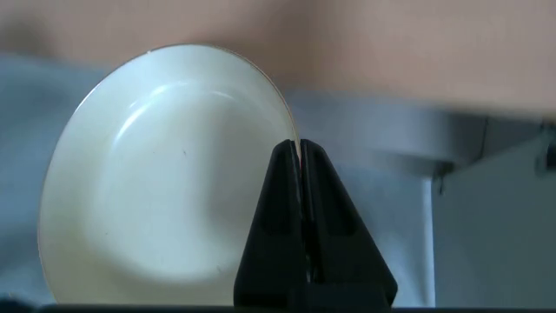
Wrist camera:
1. Along the viewing direction, how far away is the shallower bowl at (165,174)? Tell me briefly.
The camera is 16.7 centimeters from the shallower bowl at (165,174).
2. Figure out whether point (496,207) or point (46,206) is nearer the camera. Tell me briefly.
Point (46,206).
3. How much distance separates the camera from point (156,66)? Tell me briefly.
Estimated at 16.5 centimeters.
4. Is the distance from the camera to point (148,113) greater than the distance to point (268,98)?
Yes
